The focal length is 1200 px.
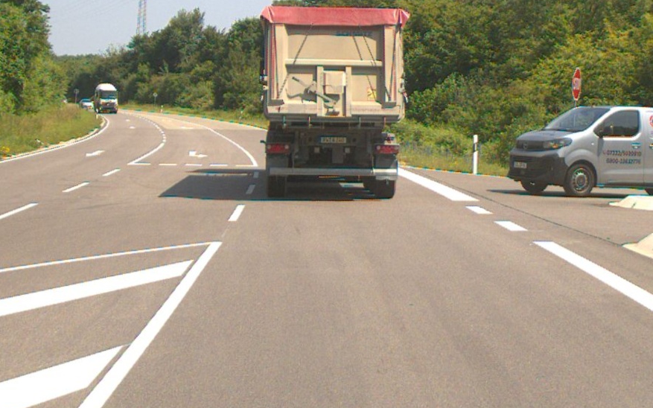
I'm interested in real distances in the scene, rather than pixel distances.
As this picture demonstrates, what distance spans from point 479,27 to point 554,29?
1766 centimetres

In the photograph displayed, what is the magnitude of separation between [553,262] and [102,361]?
6.27m

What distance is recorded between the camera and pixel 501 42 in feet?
237

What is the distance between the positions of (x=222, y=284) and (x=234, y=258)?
6.82 feet

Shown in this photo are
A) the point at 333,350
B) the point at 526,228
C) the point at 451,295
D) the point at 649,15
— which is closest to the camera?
the point at 333,350

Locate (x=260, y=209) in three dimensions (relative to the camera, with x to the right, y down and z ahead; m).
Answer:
(-1.07, 0.08, 19.77)

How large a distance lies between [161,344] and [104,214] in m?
10.6

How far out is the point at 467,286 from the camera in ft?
35.8

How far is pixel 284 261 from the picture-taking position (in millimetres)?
12722

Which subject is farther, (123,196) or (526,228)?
(123,196)

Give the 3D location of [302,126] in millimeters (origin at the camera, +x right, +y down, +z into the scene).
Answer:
(-411, -1292, 21128)

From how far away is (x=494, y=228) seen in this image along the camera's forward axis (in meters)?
16.5

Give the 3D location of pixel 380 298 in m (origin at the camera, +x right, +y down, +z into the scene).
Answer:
(0.46, 0.76, 10.25)

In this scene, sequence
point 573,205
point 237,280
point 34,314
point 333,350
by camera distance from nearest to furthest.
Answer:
point 333,350
point 34,314
point 237,280
point 573,205

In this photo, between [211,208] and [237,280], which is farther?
[211,208]

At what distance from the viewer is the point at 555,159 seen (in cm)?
2419

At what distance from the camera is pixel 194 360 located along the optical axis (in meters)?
7.68

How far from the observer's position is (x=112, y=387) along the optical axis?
6.88 meters

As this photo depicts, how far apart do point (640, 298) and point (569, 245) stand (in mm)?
4063

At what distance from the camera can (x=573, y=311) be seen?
374 inches

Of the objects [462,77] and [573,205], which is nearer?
[573,205]

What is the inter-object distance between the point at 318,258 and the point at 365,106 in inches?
325

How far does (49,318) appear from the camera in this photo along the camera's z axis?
9233 mm
